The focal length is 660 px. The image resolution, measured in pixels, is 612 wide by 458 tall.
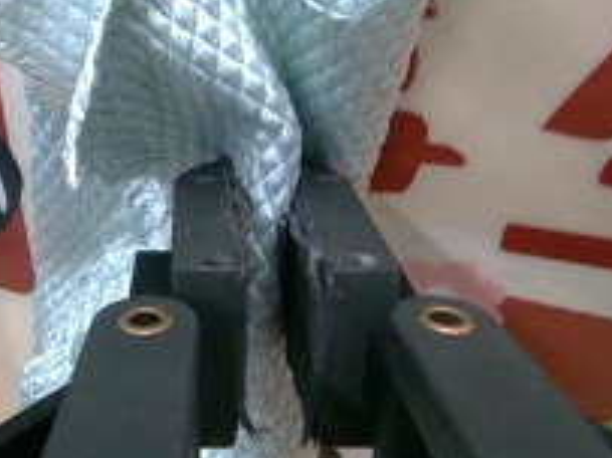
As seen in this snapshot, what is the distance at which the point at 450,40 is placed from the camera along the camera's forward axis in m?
0.09

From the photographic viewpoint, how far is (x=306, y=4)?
7.9cm

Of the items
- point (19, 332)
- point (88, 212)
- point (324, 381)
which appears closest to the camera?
point (324, 381)

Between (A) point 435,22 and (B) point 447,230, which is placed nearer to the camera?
(A) point 435,22

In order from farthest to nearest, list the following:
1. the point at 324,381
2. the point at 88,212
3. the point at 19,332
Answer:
the point at 19,332
the point at 88,212
the point at 324,381

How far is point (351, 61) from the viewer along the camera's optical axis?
0.08 m

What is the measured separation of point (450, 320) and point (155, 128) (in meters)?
0.05

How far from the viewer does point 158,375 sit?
6.1 cm

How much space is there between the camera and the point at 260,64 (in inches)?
3.27

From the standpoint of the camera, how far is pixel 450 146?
0.10 metres

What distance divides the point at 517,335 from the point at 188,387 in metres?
0.07

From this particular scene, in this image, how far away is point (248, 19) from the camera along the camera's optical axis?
8.3cm

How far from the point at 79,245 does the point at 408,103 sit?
0.06 m

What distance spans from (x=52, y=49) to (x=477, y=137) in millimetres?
61

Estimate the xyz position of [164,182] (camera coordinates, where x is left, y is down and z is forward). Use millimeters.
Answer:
(22, -7, 97)

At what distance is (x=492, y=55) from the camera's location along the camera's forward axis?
9.1 centimetres

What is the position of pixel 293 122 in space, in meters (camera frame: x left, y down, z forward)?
(0.002, -0.014, 0.087)

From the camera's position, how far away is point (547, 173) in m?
0.10

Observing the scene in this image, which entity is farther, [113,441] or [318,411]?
[318,411]

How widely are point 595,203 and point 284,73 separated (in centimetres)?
4.8

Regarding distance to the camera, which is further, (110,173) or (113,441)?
(110,173)

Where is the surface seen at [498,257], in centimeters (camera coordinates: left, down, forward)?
(-3.0, 0.4, 10.9)
